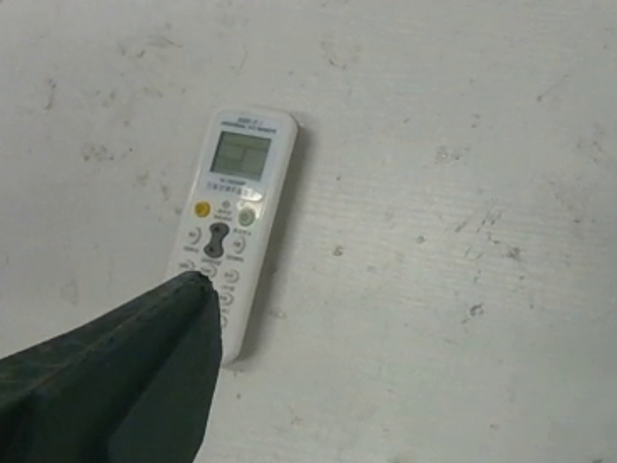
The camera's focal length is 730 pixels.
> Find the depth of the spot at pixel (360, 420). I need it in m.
About 0.364 m from the camera.
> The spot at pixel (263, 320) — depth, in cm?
Depth: 39.1 cm.
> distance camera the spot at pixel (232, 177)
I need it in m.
The spot at pixel (232, 177) sits about 0.387 m away.
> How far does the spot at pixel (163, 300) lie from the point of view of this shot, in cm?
Estimated at 12.9 cm.
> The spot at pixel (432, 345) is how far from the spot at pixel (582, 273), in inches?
3.2 in
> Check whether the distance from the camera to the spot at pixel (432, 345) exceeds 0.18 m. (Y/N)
Y.
